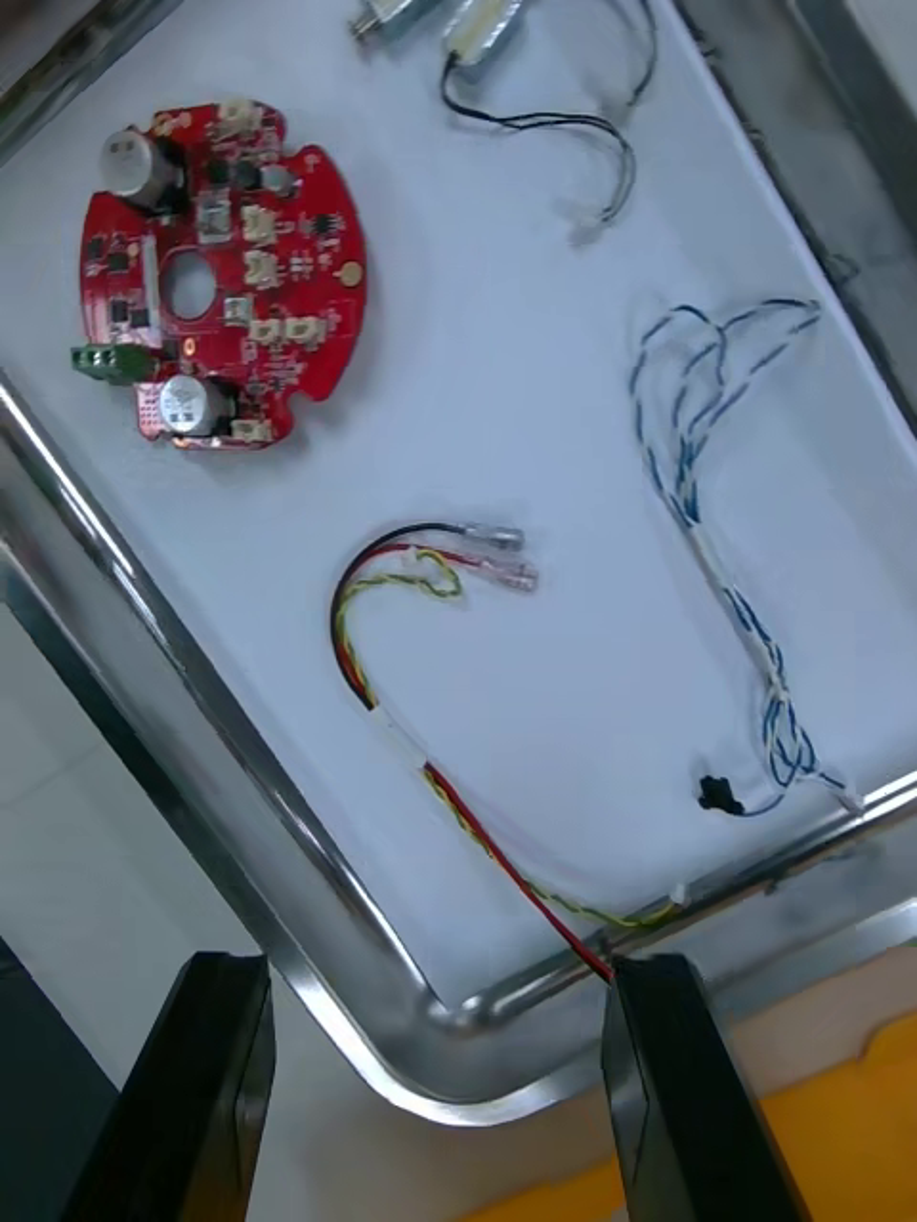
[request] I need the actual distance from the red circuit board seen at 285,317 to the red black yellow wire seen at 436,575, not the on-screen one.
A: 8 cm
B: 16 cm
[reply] A
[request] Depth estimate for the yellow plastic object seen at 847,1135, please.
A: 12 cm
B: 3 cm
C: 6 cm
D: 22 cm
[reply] D
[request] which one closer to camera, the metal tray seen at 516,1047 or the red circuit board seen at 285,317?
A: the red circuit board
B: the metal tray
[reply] A
